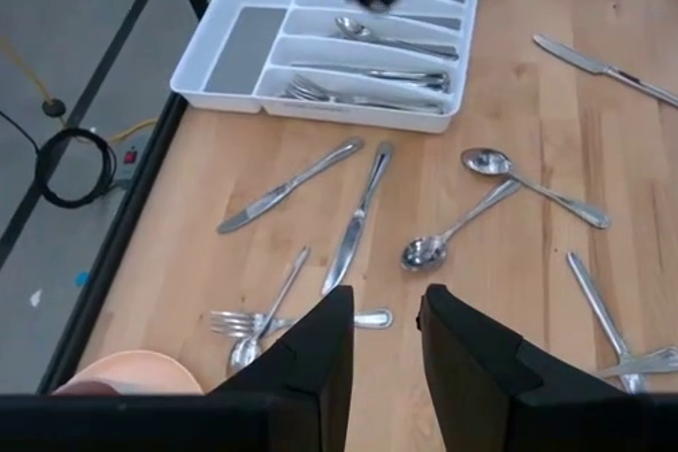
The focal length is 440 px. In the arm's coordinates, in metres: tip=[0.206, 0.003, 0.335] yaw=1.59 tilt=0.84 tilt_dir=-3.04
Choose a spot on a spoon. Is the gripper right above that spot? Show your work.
Spoon: at (488, 161)
Going straight down, the gripper lands at: (396, 423)
Error right in the image ≈ 0.123 m
Error up in the image ≈ 0.284 m
Image right, in the arm's axes = (cos(yaw), sin(yaw)) = (cos(1.59), sin(1.59)) = (-0.019, 1.000)
Image up, in the arm's axes = (-sin(yaw), cos(yaw)) = (-1.000, -0.019)
Move = error right × image right + error up × image up = 0.123 × (-0.019, 1.000) + 0.284 × (-1.000, -0.019) = (-0.286, 0.118) m
Goal = tip + move = (0.206, 0.003) + (-0.286, 0.118) = (-0.080, 0.121) m
Length of the move = √((-0.286)² + 0.118²) = 0.309 m
Lined up (within 0.02 m)? 0.309 ≥ 0.02, so no
